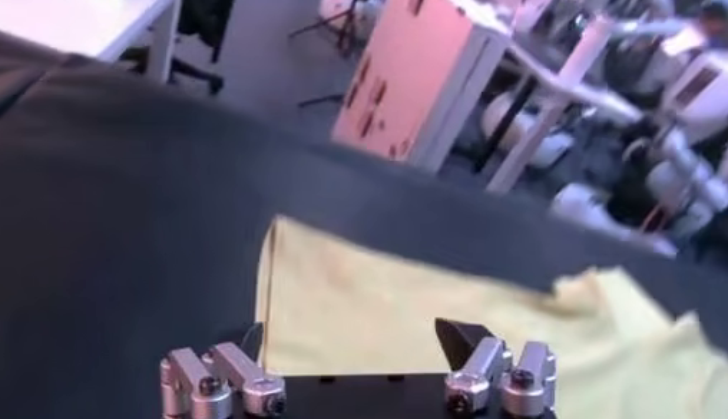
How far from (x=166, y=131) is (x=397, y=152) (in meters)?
0.991

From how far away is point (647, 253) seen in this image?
2.382 ft

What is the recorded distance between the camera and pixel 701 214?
215.1 cm

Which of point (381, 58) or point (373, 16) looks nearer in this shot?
point (381, 58)

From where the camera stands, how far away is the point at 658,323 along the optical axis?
1.890ft

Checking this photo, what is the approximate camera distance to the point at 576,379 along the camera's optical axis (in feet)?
1.443

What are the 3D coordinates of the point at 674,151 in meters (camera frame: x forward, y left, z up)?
(1.676, -1.058, 0.197)

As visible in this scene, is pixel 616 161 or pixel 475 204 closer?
pixel 475 204

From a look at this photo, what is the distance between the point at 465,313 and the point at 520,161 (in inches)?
52.86

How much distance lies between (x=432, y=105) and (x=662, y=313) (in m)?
0.788

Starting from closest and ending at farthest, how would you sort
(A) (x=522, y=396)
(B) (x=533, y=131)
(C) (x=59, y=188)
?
(A) (x=522, y=396), (C) (x=59, y=188), (B) (x=533, y=131)

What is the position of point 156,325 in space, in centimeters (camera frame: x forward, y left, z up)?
(30.5, 13.9, -7.7)

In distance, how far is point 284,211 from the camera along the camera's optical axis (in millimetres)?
450

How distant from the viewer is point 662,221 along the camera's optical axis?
2.142 m

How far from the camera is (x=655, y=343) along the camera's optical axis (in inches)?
21.21

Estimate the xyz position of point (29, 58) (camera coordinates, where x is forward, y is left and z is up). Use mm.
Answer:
(469, 349, 158)

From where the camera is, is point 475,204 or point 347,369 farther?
point 475,204

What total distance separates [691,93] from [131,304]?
222.7cm

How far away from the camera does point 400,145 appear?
1.393 metres

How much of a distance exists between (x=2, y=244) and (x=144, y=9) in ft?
1.665

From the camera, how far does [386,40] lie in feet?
5.357

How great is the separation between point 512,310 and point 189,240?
1.040ft

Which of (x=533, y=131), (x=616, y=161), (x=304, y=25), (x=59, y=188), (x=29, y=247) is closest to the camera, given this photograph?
(x=29, y=247)
